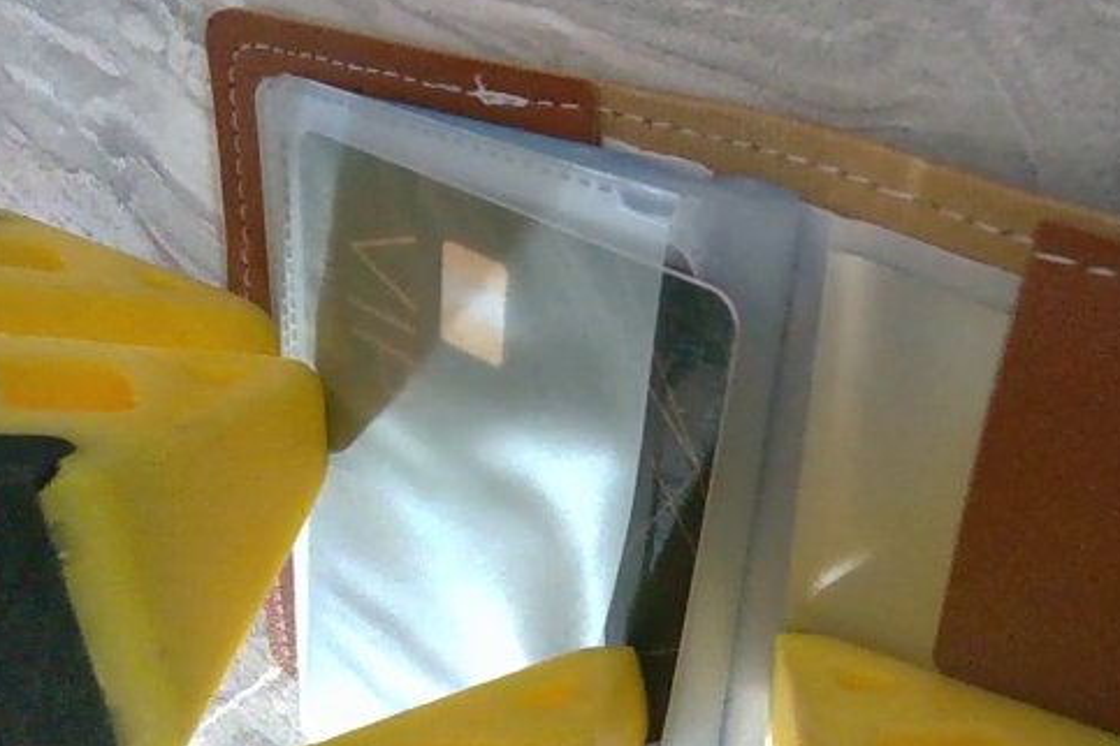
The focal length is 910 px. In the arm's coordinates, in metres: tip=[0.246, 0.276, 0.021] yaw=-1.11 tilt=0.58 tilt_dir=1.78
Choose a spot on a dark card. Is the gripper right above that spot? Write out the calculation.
Dark card: at (680, 443)
Spot straight below the gripper: (704, 681)
Error right in the picture ≈ 0.001 m
Error up in the picture ≈ 0.029 m
Picture right, in the arm's axes = (cos(yaw), sin(yaw)) = (cos(-1.11), sin(-1.11)) = (0.445, -0.896)
Picture up, in the arm's axes = (-sin(yaw), cos(yaw)) = (0.896, 0.445)
Move = error right × picture right + error up × picture up = 0.001 × (0.445, -0.896) + 0.029 × (0.896, 0.445) = (0.026, 0.012) m
Target = tip + move = (0.246, 0.276) + (0.026, 0.012) = (0.272, 0.288) m
Distance to move = √(0.026² + 0.012²) = 0.029 m
Lined up (within 0.02 m)? 0.029 ≥ 0.02, so no
